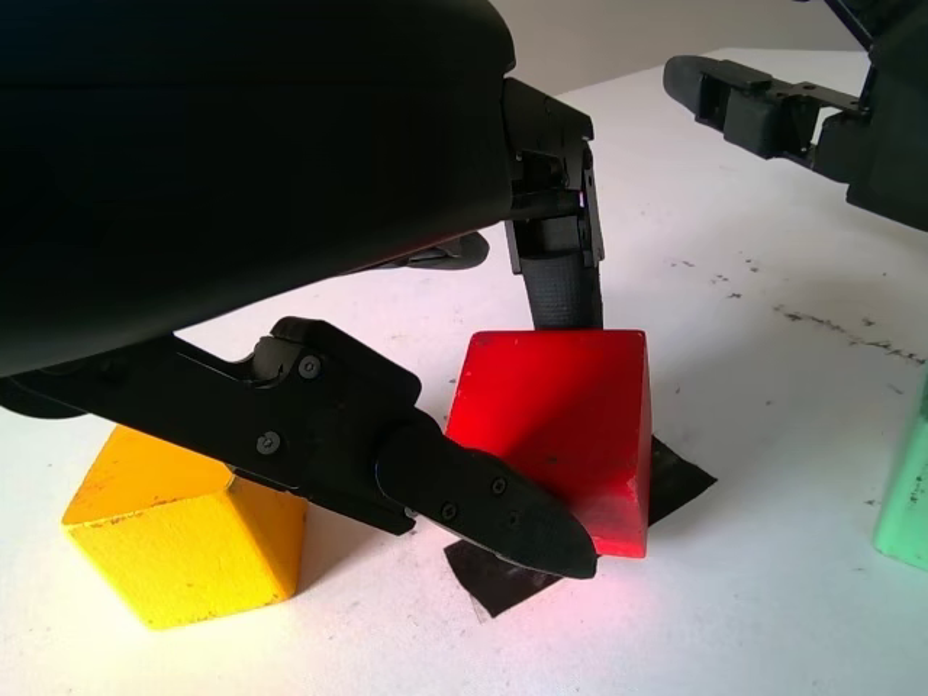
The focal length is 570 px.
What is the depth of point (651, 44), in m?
0.63
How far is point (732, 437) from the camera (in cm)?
19.9
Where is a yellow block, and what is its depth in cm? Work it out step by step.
Location: (180, 529)
Edges: (75, 495), (292, 594)
Apparent size = √((292 − 75)² + (594 − 495)²) = 239 px
Actual size ≈ 6.7 cm
Depth = focal length × actual size / apparent size = 570 × 6.7 / 239 = 16.0 cm
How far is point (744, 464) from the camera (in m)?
0.19
